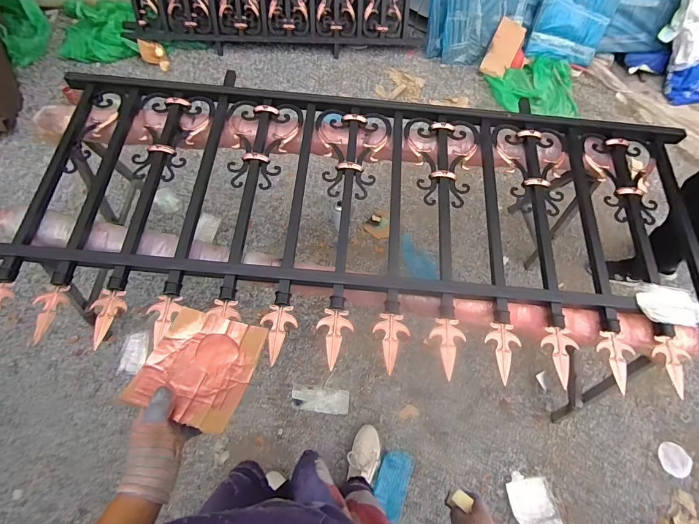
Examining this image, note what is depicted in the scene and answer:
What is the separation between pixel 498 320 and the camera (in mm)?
874

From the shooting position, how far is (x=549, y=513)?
1242 millimetres

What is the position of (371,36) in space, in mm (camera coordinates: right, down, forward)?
(125, -1275, 2079)

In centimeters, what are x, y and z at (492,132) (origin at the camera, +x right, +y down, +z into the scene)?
(43.2, -39.0, 110.9)

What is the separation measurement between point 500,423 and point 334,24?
2.125 meters

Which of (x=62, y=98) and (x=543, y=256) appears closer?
(x=543, y=256)

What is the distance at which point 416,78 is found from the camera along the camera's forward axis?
6.773ft

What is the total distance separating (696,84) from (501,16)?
1146 mm

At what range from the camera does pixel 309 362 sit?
4.526 feet

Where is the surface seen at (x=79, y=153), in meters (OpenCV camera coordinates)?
(-0.755, -0.304, 1.029)

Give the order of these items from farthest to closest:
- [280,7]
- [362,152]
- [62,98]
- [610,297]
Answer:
[280,7] → [62,98] → [362,152] → [610,297]

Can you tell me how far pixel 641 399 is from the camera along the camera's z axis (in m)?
1.447

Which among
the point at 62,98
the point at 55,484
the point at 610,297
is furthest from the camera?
the point at 62,98

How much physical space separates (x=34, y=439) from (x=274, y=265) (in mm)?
1053

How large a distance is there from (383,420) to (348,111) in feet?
3.473

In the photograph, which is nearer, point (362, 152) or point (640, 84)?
point (362, 152)

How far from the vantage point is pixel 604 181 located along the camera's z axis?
1.079 m

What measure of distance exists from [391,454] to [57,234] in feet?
3.925

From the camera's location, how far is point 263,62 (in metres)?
2.052

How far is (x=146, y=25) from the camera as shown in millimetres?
1945

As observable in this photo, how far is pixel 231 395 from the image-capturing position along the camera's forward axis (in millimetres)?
503

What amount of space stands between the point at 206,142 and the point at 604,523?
1802 mm

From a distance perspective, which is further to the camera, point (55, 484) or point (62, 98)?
point (62, 98)
